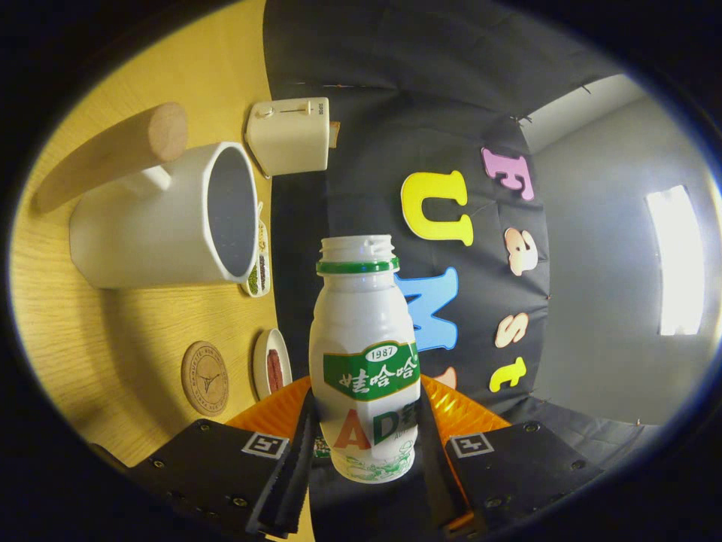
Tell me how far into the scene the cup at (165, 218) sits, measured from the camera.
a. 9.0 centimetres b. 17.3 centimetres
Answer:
a.
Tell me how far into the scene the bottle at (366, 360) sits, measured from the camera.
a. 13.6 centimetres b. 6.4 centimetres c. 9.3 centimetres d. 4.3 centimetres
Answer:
c.
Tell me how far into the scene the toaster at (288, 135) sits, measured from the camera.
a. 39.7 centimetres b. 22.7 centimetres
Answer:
a.
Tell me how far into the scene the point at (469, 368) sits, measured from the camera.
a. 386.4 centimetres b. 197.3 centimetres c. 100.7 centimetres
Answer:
c.
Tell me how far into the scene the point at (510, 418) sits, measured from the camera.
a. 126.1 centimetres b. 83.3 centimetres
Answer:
b.
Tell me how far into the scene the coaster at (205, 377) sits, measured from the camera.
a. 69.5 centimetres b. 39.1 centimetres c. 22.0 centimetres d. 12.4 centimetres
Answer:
c.
